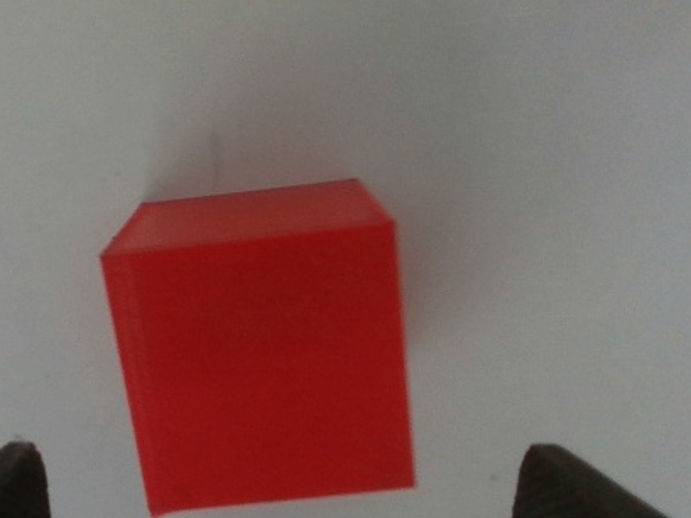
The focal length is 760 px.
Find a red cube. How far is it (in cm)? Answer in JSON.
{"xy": [262, 363], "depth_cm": 13.7}
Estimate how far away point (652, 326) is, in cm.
18.2
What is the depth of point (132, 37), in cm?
16.3
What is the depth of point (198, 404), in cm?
14.0
